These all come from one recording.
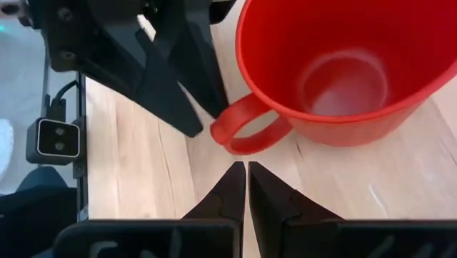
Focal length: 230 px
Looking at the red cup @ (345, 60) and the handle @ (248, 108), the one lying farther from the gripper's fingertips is the red cup.
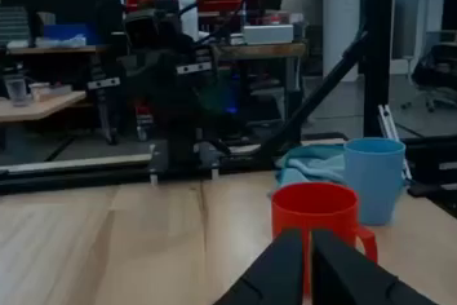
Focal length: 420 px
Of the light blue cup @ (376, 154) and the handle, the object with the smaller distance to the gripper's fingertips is the handle.
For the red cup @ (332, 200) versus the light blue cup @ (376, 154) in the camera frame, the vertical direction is down.
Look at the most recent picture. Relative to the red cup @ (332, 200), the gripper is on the left.
